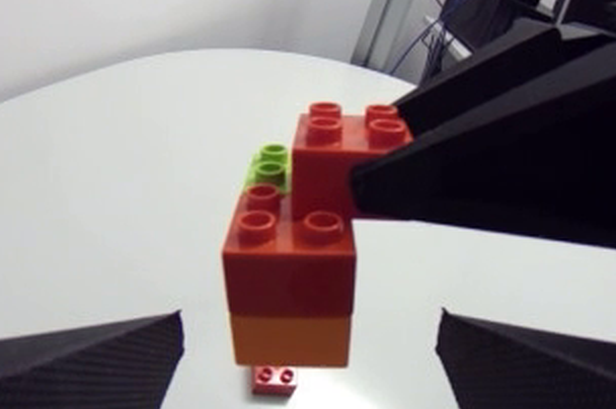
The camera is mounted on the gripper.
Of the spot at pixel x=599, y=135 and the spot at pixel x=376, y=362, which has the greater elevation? spot at pixel x=599, y=135
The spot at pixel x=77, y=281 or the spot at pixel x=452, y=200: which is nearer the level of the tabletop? spot at pixel x=77, y=281
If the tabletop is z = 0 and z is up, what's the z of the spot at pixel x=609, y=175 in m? 0.290
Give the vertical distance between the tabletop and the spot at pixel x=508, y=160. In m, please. 0.281
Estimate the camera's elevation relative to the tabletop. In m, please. 0.322
